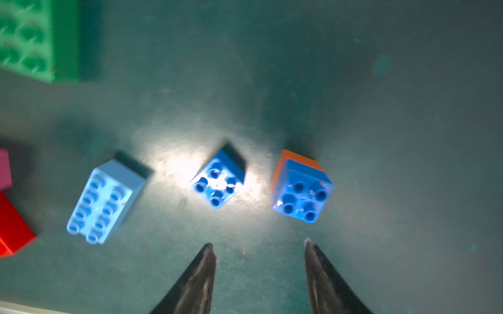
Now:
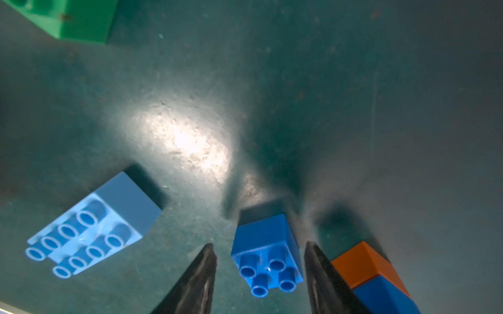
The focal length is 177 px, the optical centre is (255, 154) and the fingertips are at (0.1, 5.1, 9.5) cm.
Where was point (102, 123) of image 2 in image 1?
[92, 130]
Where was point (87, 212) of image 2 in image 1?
[93, 179]
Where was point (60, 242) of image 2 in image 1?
[84, 211]
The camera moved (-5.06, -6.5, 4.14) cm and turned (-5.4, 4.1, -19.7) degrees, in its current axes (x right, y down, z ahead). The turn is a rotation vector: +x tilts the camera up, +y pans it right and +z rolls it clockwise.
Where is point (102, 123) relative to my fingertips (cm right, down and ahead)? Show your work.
Match in image 1: (92, 130)
Lens distortion: small
Corrected for the turn = (92, 130) rotated by (5.4, -4.1, 19.7) degrees = (84, 49)
Disparity in y = 49 - 123 = -74 px
Pixels from centre = 49 - 154 = -105 px
Depth = (focal length * move down - pixels from centre * move ahead) / disparity = (177 * (-6.5) - (-105) * 4.14) / (-74) = (-1150.5 - (-434.7)) / (-74) = -715.8 / (-74) = 9.7 cm
Right of the camera = (x - centre x) * depth / focal length = (102 - 255) * 9.7 / 177 = -8.4 cm
Down from the camera = (y - centre y) * depth / focal length = (123 - 154) * 9.7 / 177 = -1.7 cm
From the fingertips = (right, down, depth) - fingertips = (-8.4, -1.7, 9.7) - (0.1, 5.1, 9.5) = (-8.5, -6.8, 0.2) cm
Between the fingers? no
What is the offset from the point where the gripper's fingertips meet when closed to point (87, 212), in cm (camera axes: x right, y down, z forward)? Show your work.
Match in image 1: (93, 179)
Lens distortion: small
Corrected for the turn = (93, 179) rotated by (5.4, -4.1, 19.7) degrees = (71, 101)
Disparity in y = 101 - 212 = -111 px
Pixels from centre = 101 - 154 = -53 px
Depth = (focal length * move down - pixels from centre * move ahead) / disparity = (177 * (-6.5) - (-53) * 4.14) / (-111) = (-1150.5 - (-219.42)) / (-111) = -931.08 / (-111) = 8.4 cm
Right of the camera: about -8.0 cm
Down from the camera: about 2.6 cm
From the fingertips = (right, down, depth) - fingertips = (-8.0, 2.6, 8.4) - (0.1, 5.1, 9.5) = (-8.1, -2.5, -1.1) cm
Between the fingers? no
